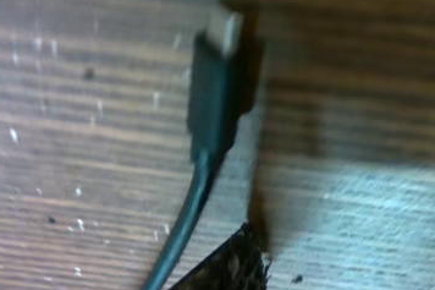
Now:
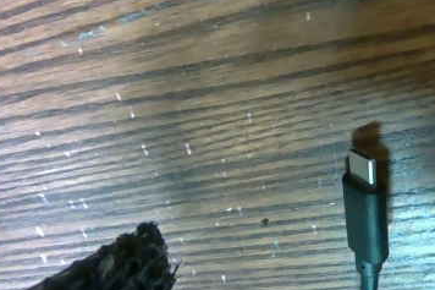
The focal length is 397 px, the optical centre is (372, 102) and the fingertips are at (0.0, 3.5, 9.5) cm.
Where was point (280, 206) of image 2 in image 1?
[115, 57]
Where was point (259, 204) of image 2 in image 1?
[85, 47]
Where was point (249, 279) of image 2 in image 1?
[52, 144]
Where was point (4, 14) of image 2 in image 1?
out of view
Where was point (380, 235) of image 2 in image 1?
[223, 116]
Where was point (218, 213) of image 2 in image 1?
[19, 42]
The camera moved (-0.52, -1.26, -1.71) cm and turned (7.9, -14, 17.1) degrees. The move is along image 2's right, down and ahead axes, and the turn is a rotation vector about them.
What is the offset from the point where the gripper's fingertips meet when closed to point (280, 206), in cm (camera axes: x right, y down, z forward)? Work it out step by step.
Match in image 1: (115, 57)
Lens distortion: small
Without the rotation = (115, 57) rotated by (-7.9, 14, -17.1) degrees = (240, 169)
Shift in x = 240 - 280 = -40 px
Pixels from centre = 240 - 372 = -132 px
Depth = (focal length × move right - pixels from centre × move ahead) / shift = (397 × (-0.52) - (-132) × (-1.71)) / (-40) = (-206.44 - 225.72) / (-40) = -432.16 / (-40) = 10.8 cm
Right of the camera = (x - centre x) × depth / focal length = (280 - 372) × 10.8 / 397 = -2.5 cm
Down from the camera = (y - centre y) × depth / focal length = (206 - 102) × 10.8 / 397 = 2.8 cm
From the fingertips = (right, down, depth) - fingertips = (-2.5, 2.8, 10.8) - (0.0, 3.5, 9.5) = (-2.5, -0.7, 1.3) cm
Would closing now pinch that exact spot? maybe
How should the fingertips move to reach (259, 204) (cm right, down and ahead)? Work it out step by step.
Match in image 1: (85, 47)
Lens distortion: small
Without the rotation = (85, 47) rotated by (-7.9, 14, -17.1) degrees = (216, 168)
Shift in x = 216 - 259 = -43 px
Pixels from centre = 216 - 372 = -156 px
Depth = (focal length × move right - pixels from centre × move ahead) / shift = (397 × (-0.52) - (-156) × (-1.71)) / (-43) = (-206.44 - 266.76) / (-43) = -473.2 / (-43) = 11.0 cm
Right of the camera = (x - centre x) × depth / focal length = (259 - 372) × 11.0 / 397 = -3.1 cm
Down from the camera = (y - centre y) × depth / focal length = (204 - 102) × 11.0 / 397 = 2.8 cm
From the fingertips = (right, down, depth) - fingertips = (-3.1, 2.8, 11.0) - (0.0, 3.5, 9.5) = (-3.1, -0.7, 1.5) cm
Would closing now pinch that exact spot? no
